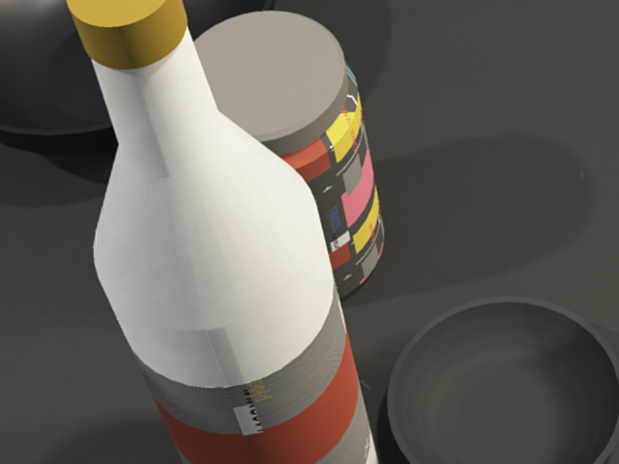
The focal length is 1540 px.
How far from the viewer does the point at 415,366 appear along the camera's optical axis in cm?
66.3

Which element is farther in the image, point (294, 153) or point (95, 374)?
point (95, 374)

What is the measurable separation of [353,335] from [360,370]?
1.9 centimetres

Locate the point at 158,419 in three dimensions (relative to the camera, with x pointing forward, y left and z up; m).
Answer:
(0.688, 0.068, -0.084)

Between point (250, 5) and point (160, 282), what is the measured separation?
0.343m

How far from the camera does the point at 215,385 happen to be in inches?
20.30

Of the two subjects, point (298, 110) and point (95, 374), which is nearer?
point (298, 110)

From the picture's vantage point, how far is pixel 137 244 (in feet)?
1.567

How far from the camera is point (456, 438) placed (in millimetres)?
656

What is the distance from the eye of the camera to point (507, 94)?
0.769 metres

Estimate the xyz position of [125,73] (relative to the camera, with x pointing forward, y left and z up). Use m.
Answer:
(0.426, 0.051, 0.044)

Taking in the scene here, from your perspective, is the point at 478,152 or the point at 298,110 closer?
the point at 298,110

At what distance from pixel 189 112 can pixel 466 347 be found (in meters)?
0.266

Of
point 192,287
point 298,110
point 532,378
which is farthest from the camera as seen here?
point 532,378

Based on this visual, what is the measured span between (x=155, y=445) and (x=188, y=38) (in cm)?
29.1

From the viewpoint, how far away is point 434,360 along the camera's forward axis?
0.669 meters

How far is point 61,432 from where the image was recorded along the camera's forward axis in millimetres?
692

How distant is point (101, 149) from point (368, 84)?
0.145 m

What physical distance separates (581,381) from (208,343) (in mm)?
222

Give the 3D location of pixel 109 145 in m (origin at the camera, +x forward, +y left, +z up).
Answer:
(0.727, 0.094, 0.041)

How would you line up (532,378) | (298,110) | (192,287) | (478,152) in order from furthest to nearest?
(478,152) > (532,378) > (298,110) > (192,287)

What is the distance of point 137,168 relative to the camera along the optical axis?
46.2 centimetres

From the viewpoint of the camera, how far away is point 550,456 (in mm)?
644
